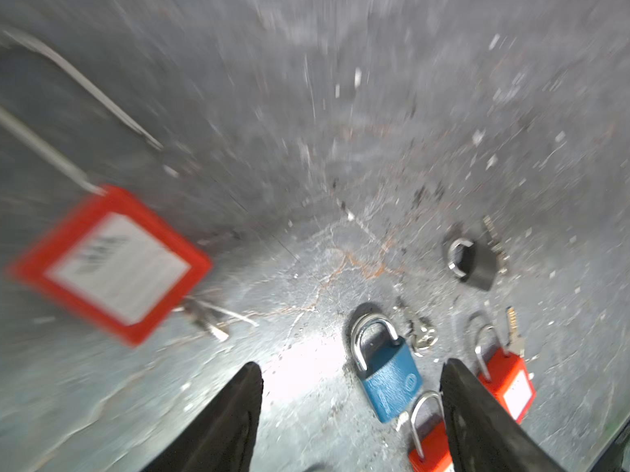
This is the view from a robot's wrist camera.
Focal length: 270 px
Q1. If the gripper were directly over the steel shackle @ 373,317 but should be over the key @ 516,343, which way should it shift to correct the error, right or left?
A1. right

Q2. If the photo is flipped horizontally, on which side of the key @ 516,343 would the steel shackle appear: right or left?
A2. right

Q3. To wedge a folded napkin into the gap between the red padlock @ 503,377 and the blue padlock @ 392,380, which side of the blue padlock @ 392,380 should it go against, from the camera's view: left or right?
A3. right

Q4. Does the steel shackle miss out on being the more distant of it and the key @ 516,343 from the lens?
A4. yes

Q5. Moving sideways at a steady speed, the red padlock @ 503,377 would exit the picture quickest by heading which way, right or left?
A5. right

